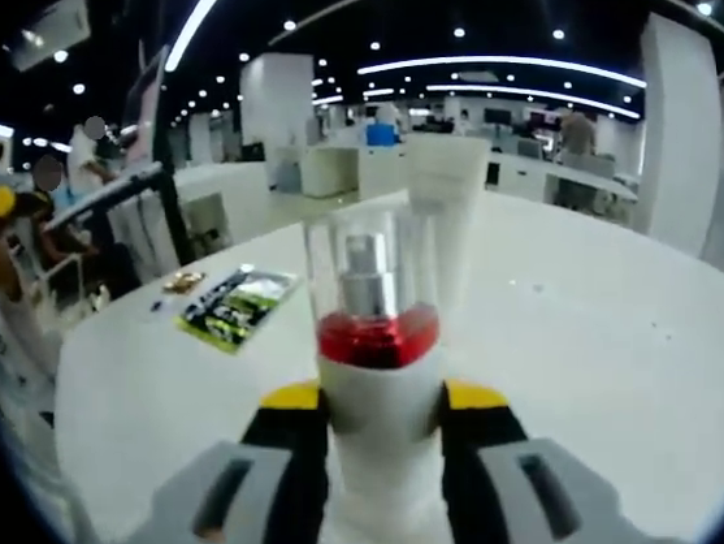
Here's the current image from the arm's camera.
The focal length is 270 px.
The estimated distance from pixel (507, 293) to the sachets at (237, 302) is 347 mm.
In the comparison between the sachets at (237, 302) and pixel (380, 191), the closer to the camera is the sachets at (237, 302).
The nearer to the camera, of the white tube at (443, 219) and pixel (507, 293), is the white tube at (443, 219).
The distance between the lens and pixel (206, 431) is 166 mm.
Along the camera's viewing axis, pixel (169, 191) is 537 mm out.
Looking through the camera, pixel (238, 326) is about 283 mm away.
